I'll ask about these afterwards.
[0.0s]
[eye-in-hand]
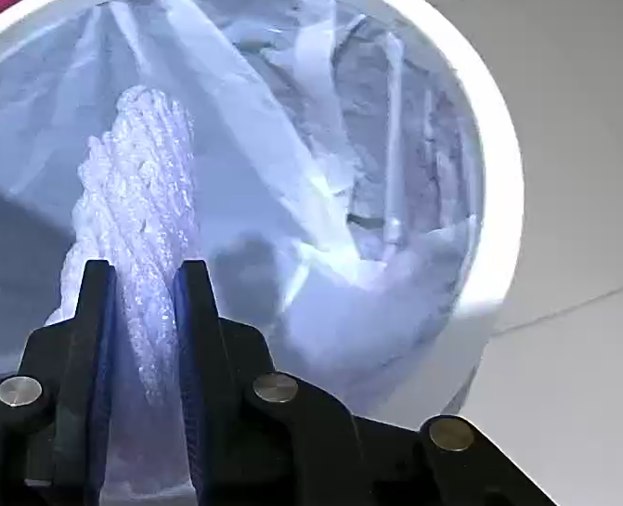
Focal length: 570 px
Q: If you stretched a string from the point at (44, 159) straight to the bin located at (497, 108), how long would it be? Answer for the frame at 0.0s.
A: Estimated: 208 mm.
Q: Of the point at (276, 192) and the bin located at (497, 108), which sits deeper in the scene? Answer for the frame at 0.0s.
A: The farther one is the point at (276, 192).
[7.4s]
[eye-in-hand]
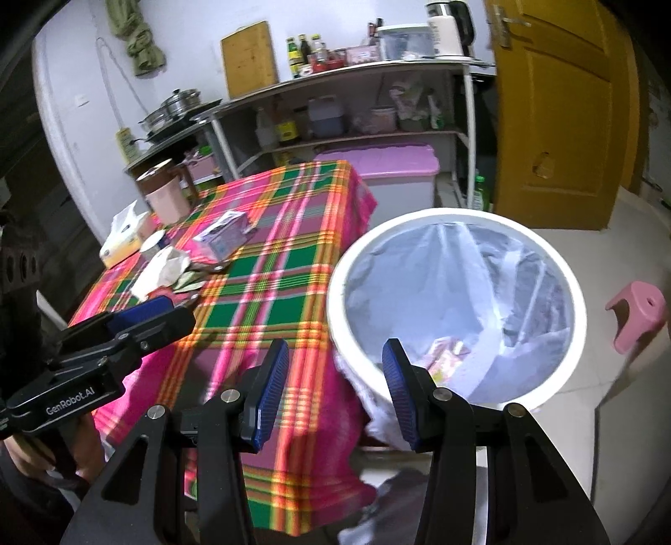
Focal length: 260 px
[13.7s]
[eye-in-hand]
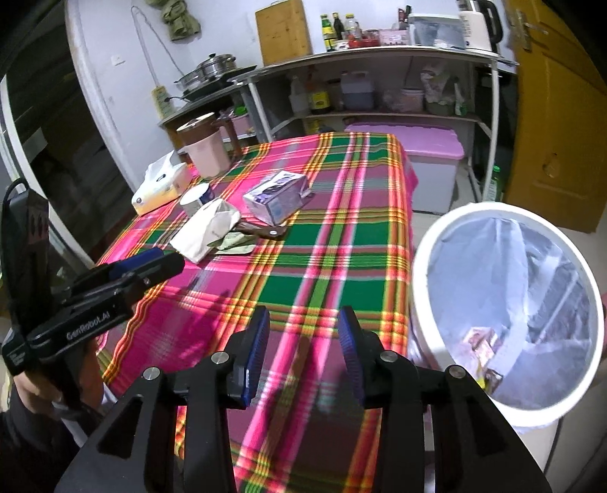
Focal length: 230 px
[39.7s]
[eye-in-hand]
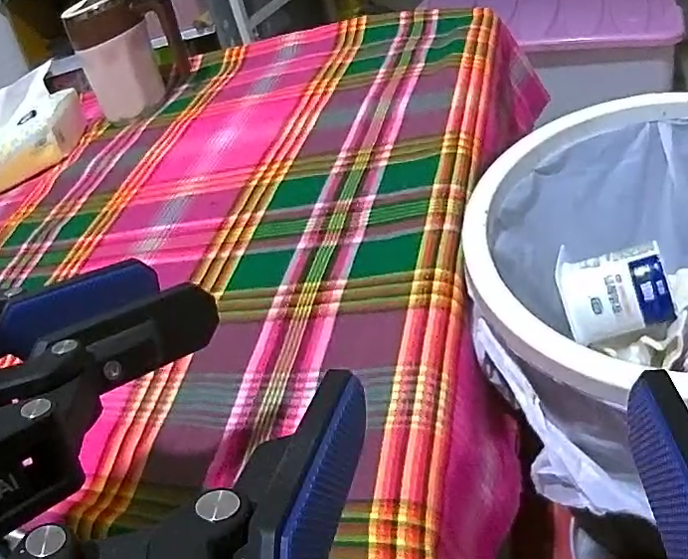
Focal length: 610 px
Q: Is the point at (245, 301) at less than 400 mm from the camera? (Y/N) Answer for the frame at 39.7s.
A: Y.
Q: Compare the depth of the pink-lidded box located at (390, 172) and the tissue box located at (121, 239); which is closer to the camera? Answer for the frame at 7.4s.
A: The tissue box is closer.
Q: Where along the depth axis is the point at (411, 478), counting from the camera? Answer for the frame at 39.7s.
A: Approximately 222 mm.
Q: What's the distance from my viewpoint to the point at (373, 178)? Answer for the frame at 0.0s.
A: Its depth is about 279 mm.
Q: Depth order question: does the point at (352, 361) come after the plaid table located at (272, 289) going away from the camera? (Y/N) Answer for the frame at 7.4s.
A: N.
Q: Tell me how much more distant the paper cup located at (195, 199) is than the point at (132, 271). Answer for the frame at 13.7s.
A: Roughly 144 mm.
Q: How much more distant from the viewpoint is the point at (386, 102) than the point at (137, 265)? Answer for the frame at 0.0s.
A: Estimated 120 mm.
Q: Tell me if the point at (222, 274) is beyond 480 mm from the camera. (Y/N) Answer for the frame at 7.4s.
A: N.
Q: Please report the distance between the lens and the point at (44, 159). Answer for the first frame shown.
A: The camera is 254 mm from the point at (44, 159).
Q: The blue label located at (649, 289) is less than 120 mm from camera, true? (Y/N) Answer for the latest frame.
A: N.
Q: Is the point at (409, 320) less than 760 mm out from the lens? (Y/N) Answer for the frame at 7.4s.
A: Y.
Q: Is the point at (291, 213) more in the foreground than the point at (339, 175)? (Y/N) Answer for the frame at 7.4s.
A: Y.
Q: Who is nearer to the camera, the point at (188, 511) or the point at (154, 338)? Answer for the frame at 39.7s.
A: Going with the point at (188, 511).
